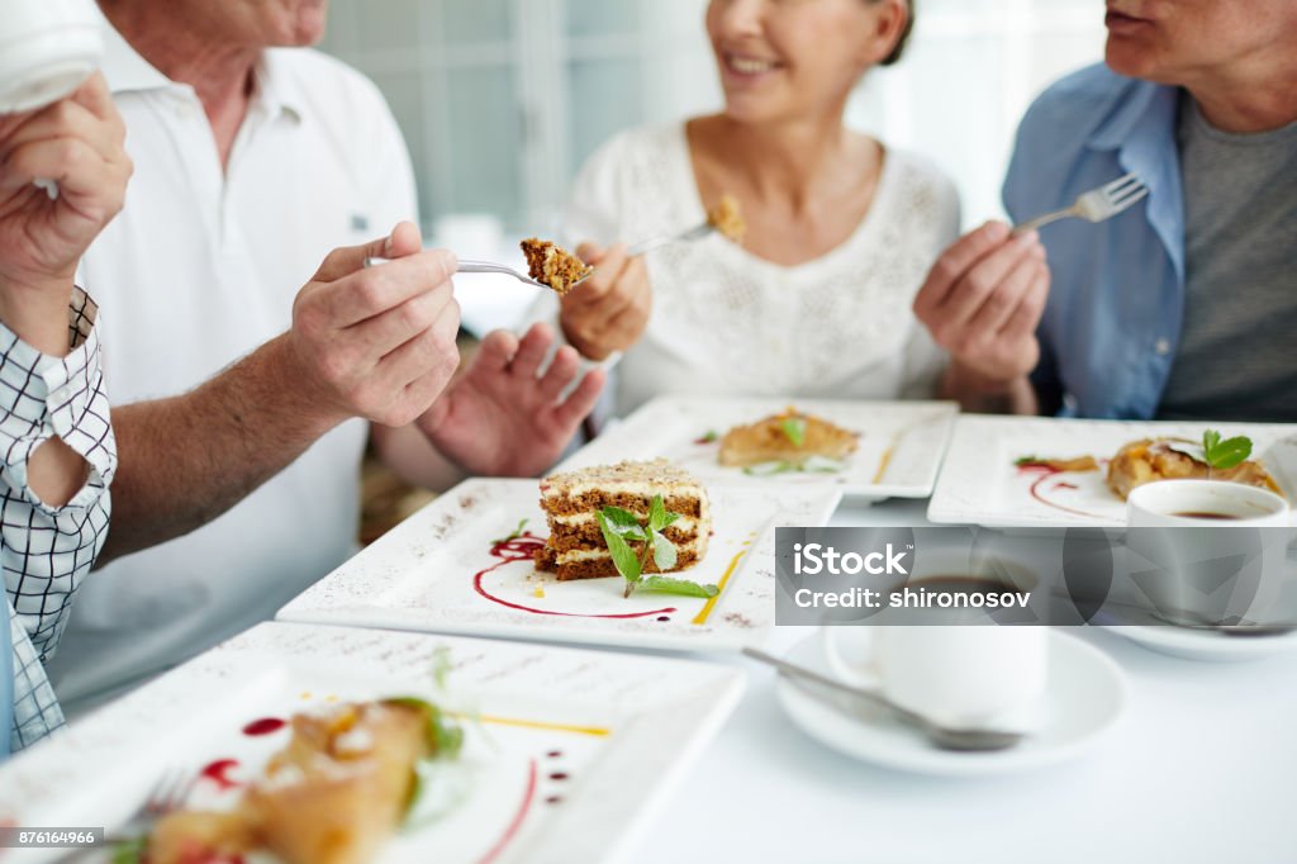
camera-to-white coffee cup at (946, 668) distance (cm): 73.1
the white saucer at (907, 748) z-depth (cm): 72.9
further back: the metal spoon on saucer at (899, 712) or the golden baked pastry at (1176, 468): golden baked pastry
the spot at pixel (1196, 337) compared to the spot at pixel (433, 366), nearer: spot at pixel (433, 366)
depth at the spot at pixel (46, 297) (cm): 88.2
